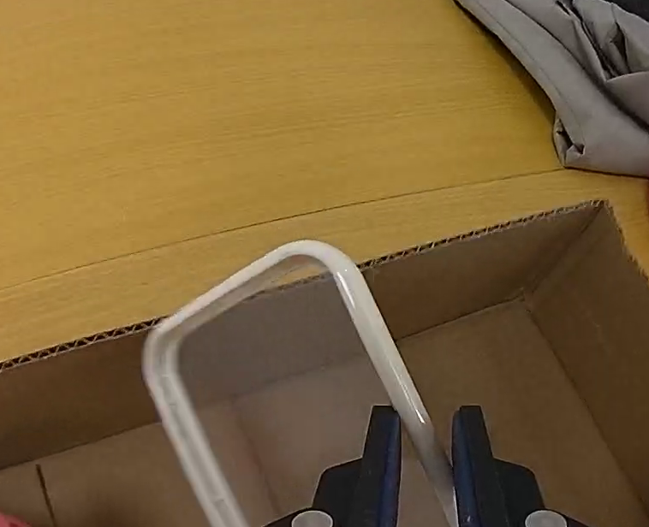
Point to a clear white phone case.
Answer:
(253,354)

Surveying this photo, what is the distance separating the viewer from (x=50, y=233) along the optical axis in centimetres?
26.3

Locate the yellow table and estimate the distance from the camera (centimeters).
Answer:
(86,104), 32.5 centimeters

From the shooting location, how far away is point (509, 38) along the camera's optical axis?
1.414 feet

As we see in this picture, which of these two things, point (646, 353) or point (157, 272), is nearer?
point (646, 353)

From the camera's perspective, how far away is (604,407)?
0.763 ft

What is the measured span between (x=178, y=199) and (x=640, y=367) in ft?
0.844

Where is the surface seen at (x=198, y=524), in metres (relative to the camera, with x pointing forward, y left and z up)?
(0.186, 0.054, -0.101)

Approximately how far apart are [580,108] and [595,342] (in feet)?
0.730

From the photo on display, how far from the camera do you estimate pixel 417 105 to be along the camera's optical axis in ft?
1.250

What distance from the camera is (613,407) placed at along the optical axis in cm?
22.7

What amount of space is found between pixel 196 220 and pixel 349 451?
0.488ft

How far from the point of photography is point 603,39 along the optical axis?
414 mm

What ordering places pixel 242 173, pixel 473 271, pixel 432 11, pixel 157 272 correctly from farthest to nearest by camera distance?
pixel 432 11, pixel 242 173, pixel 157 272, pixel 473 271

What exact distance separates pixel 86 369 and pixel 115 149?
19.1 centimetres

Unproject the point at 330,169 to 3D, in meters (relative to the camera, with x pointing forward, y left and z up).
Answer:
(0.323, -0.003, 0.058)

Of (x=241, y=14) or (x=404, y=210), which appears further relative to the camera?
(x=241, y=14)

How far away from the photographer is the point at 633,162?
0.371 meters

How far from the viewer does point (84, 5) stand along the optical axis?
0.404 metres

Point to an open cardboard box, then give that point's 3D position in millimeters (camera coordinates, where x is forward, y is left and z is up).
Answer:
(644, 310), at (203, -142, -21)
